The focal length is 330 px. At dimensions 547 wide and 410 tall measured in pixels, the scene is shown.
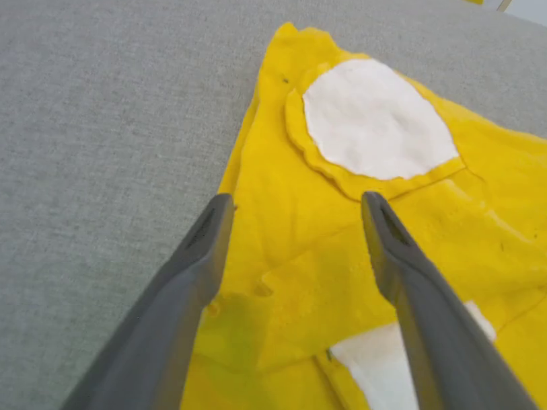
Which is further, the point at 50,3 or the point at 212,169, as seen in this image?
the point at 50,3

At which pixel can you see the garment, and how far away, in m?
(460, 233), 0.128 m

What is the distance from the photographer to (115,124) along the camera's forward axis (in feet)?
0.50

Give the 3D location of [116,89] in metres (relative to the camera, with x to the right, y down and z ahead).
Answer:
(-0.079, -0.059, 0.164)

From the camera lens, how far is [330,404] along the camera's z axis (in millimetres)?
105

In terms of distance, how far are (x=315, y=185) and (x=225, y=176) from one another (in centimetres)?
3.9

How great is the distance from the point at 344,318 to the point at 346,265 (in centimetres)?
1.9

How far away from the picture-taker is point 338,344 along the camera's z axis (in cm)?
11.0

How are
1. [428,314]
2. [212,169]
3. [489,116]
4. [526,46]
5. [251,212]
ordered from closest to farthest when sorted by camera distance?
[428,314]
[251,212]
[212,169]
[489,116]
[526,46]

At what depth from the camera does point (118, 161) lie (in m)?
0.14

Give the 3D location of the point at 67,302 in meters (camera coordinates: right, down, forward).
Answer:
(-0.072, 0.034, 0.118)

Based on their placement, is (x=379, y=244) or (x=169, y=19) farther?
(x=169, y=19)

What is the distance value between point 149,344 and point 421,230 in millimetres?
109

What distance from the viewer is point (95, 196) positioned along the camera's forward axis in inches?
5.34

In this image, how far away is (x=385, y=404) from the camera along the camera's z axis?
0.10 m

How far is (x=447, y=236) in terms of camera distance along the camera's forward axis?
12.9 cm

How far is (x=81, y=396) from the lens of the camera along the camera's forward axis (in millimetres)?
55

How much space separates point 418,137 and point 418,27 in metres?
0.14
